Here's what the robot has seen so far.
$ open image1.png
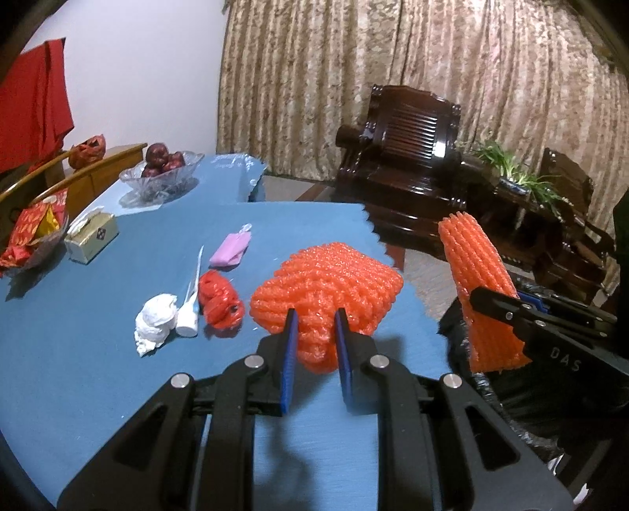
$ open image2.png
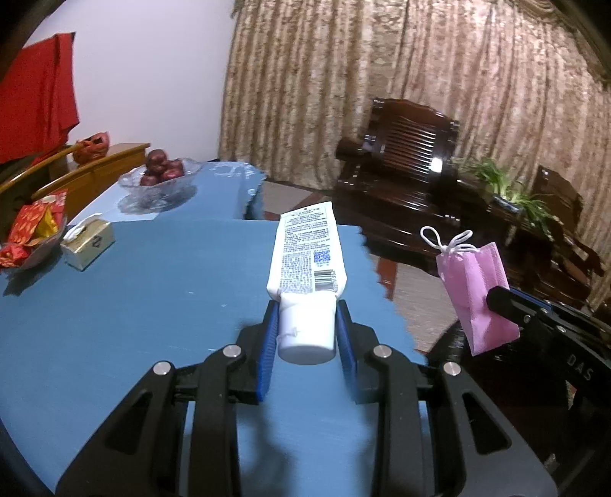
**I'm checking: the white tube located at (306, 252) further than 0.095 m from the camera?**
Yes

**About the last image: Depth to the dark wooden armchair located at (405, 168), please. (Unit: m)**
Approx. 1.6 m

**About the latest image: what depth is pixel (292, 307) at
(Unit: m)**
Approx. 0.1 m

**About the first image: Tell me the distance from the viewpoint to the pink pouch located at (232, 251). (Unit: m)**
Approx. 0.4 m

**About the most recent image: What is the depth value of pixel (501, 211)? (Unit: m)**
Approx. 1.1 m

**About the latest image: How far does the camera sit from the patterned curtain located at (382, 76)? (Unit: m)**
Approx. 1.5 m

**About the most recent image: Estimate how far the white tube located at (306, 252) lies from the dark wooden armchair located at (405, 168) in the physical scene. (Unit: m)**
Approx. 1.7 m

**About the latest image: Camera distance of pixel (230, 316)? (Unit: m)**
Approx. 0.3 m

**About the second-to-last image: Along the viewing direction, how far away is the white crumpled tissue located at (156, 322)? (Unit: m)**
Approx. 0.2 m

